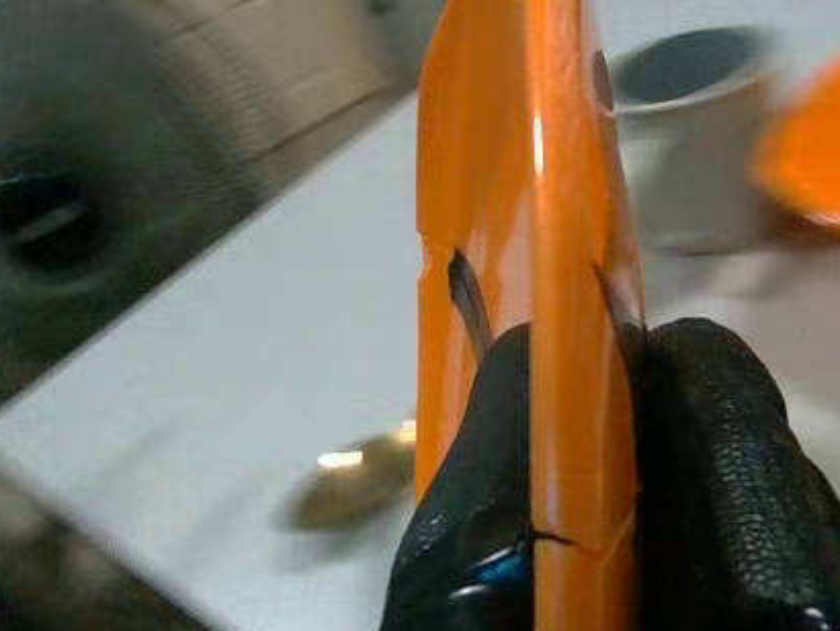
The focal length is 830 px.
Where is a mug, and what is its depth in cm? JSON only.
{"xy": [681, 166], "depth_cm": 34.3}
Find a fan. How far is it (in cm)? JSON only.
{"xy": [134, 95], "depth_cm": 78.0}
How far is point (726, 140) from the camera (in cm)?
34.0
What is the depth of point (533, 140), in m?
0.067
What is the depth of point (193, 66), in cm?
78.3
